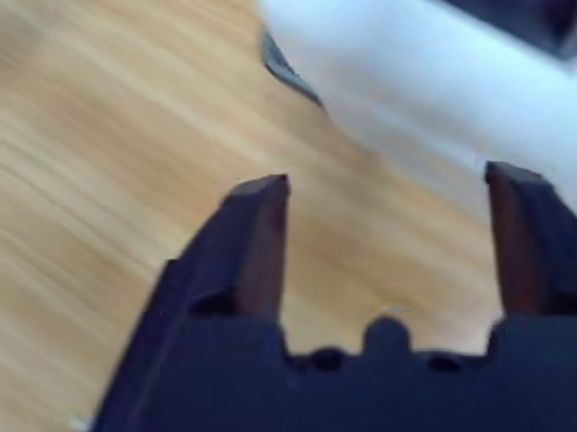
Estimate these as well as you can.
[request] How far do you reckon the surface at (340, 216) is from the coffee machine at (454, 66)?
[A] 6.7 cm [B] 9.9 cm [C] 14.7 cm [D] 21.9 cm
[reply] [D]
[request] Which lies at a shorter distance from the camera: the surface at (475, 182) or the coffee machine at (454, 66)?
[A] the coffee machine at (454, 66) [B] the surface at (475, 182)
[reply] [A]
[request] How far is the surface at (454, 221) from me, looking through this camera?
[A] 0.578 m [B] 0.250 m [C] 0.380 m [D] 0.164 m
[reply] [C]
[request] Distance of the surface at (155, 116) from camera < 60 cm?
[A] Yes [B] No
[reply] [A]
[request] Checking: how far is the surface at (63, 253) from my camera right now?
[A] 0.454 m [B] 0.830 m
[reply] [A]
